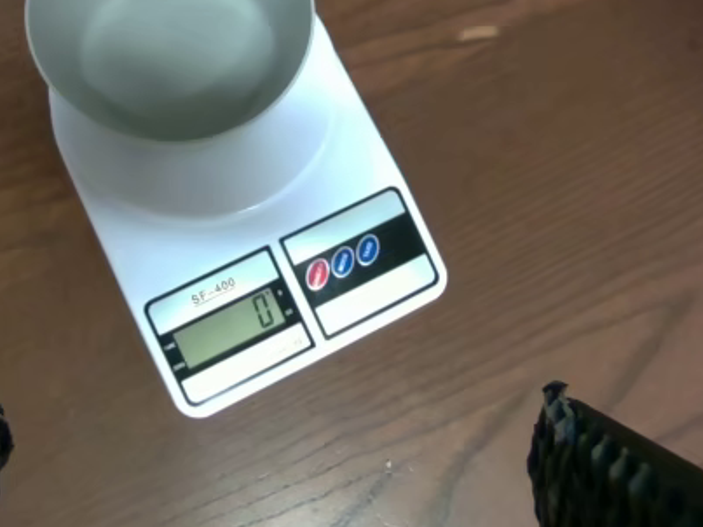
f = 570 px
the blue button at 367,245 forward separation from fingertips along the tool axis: 18.5cm
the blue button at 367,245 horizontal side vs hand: Right
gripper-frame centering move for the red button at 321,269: Right by 2.5cm, down by 7.1cm
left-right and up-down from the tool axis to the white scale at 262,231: Left by 0.5cm, down by 5.3cm
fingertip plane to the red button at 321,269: 17.6cm
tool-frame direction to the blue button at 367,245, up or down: Down
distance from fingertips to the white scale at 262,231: 19.0cm
